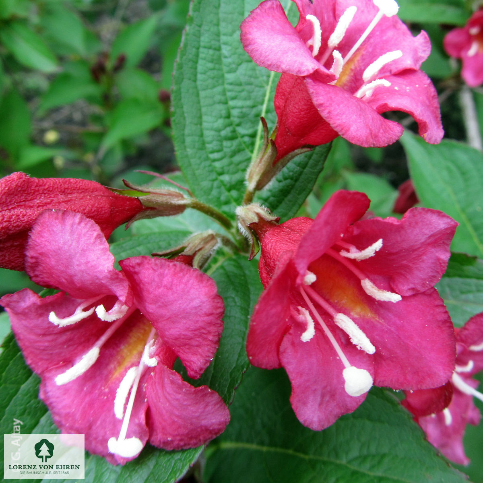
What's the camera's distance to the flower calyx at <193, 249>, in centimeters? 11.2 centimeters
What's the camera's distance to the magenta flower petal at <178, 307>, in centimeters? 9.2 centimeters
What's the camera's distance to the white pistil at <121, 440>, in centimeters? 9.7 centimeters
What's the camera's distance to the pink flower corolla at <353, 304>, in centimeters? 10.5 centimeters
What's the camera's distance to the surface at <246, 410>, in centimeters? 13.4 centimeters
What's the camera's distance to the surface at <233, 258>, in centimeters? 12.4 centimeters
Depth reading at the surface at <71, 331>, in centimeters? 10.1 centimeters
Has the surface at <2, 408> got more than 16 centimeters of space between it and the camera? No
